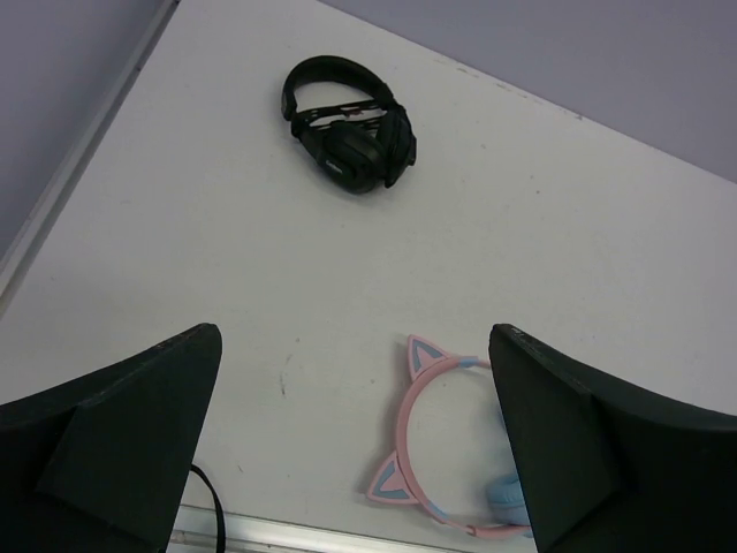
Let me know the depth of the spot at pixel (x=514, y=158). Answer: 68.3 centimetres or so.
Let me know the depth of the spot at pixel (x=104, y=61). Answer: 51.9 centimetres or so.
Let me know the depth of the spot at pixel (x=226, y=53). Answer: 58.7 centimetres or so.
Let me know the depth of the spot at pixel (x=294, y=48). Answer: 62.6 centimetres or so.
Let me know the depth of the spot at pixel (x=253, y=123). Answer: 55.9 centimetres or so.
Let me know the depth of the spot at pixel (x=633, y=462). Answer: 6.9 centimetres or so.
